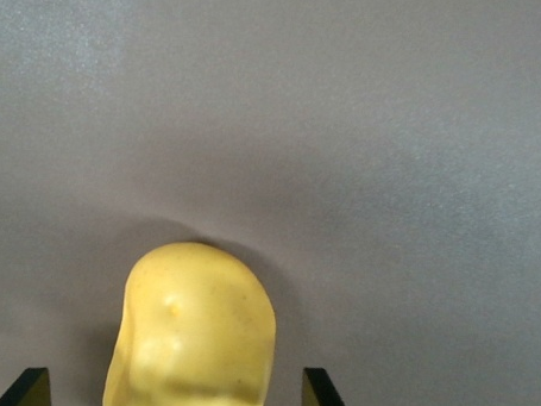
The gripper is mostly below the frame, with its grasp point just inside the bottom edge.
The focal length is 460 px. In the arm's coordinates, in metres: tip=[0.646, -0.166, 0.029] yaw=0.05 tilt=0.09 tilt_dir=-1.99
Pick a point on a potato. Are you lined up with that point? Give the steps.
Potato: pixel (189, 383)
Spot straight below the gripper: (176, 400)
Gap right in the image ~ 0.007 m
Gap up in the image ~ 0.019 m
Image right, in the arm's axes = (cos(yaw), sin(yaw)) = (cos(0.05), sin(0.05)) = (0.999, 0.050)
Image up, in the arm's axes = (-sin(yaw), cos(yaw)) = (-0.050, 0.999)
Move = gap right * image right + gap up * image up = 0.007 * (0.999, 0.050) + 0.019 * (-0.050, 0.999) = (0.006, 0.019) m
Target = tip + move = (0.646, -0.166) + (0.006, 0.019) = (0.652, -0.147) m
Length of the move = sqrt(0.006**2 + 0.019**2) = 0.01992 m
Lined up (within 0.02 m)? 0.01992 < 0.02, so yes
